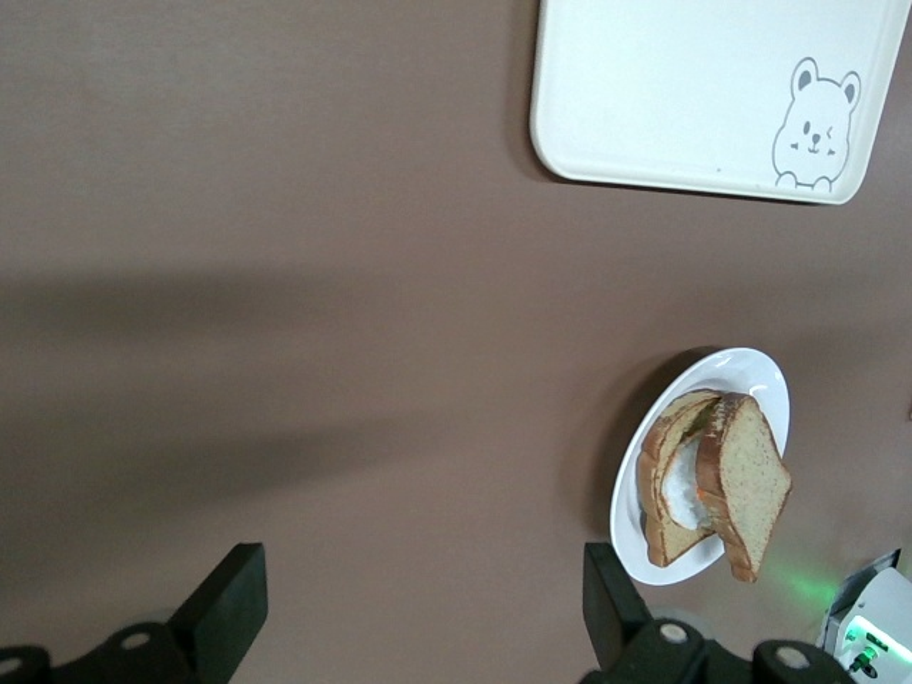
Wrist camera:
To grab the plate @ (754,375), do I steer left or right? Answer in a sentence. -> In this image, the plate @ (754,375) sits on the gripper's right.
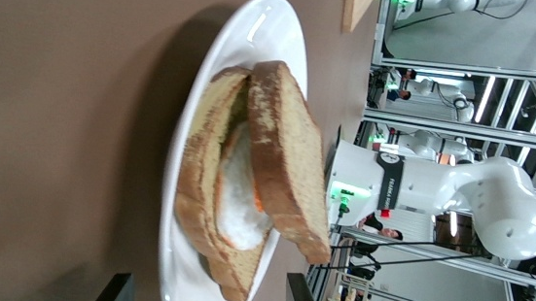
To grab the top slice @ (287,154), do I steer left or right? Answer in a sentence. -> In this image, the top slice @ (287,154) sits on the gripper's right.
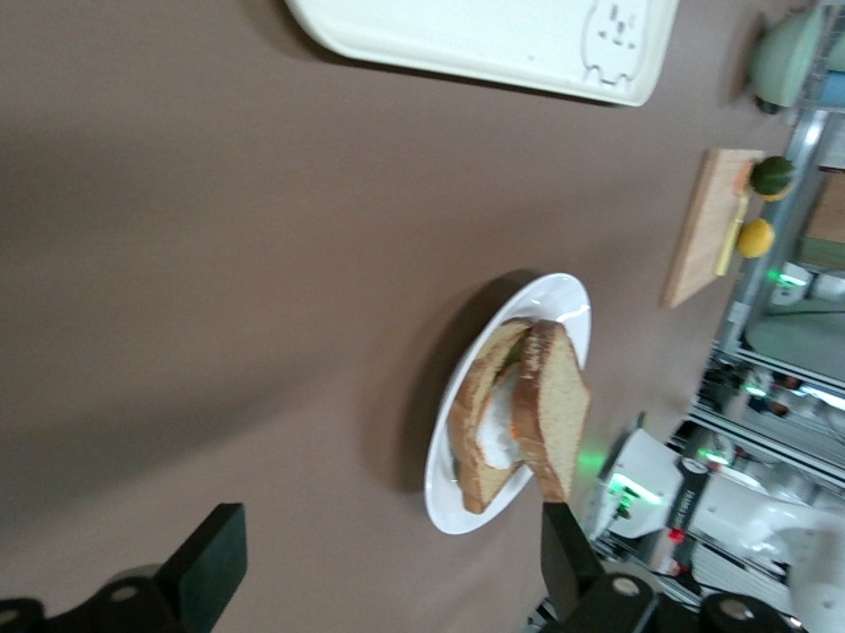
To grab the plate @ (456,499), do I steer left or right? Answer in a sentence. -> In this image, the plate @ (456,499) sits on the gripper's right.
